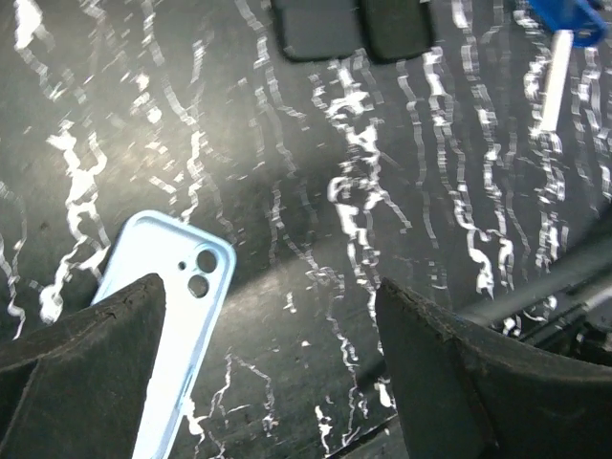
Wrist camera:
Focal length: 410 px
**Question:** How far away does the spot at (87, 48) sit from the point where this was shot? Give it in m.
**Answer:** 0.24 m

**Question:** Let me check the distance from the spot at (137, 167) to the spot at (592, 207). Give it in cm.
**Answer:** 54 cm

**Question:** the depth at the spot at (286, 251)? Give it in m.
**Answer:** 0.31 m

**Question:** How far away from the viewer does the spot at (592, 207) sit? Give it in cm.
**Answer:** 54 cm

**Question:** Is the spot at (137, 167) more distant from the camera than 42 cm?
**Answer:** no

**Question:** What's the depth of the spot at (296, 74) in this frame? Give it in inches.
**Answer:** 12 in

